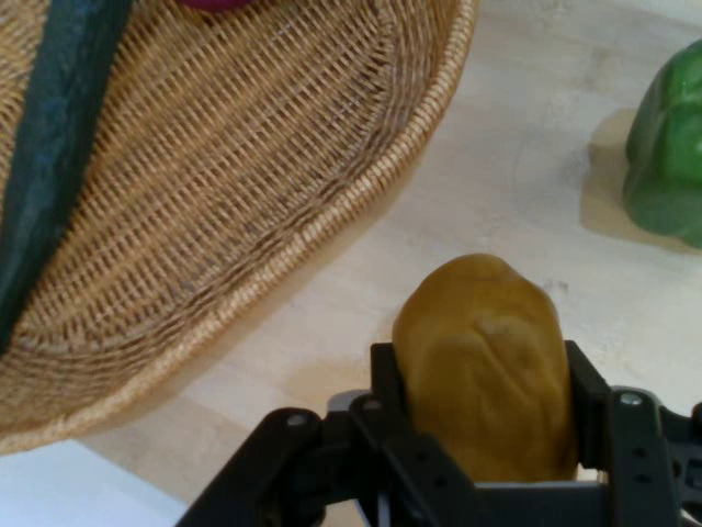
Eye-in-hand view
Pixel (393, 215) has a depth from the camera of 13.6 inches.
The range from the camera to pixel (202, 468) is 13.1 inches.
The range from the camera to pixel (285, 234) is 13.2 inches.
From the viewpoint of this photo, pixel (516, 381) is 6.0 inches away.
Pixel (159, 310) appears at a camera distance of 13.5 inches.
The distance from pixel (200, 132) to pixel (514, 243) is 6.9 inches.
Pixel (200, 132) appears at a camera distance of 14.0 inches.
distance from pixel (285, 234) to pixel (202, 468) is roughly 4.9 inches
